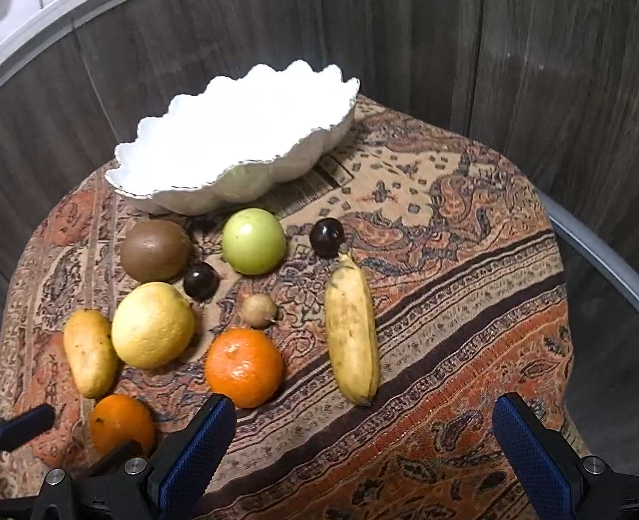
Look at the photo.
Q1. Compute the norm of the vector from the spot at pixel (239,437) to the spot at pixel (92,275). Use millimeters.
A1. Roughly 246 mm in a straight line.

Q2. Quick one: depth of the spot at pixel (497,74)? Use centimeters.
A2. About 30.1 cm.

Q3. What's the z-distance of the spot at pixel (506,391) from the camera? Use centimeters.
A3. About 16.0 cm.

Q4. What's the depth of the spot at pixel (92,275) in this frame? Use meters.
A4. Roughly 0.290 m.

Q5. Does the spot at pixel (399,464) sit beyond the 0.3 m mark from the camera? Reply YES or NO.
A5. NO.

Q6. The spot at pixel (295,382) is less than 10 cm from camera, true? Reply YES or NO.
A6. NO.

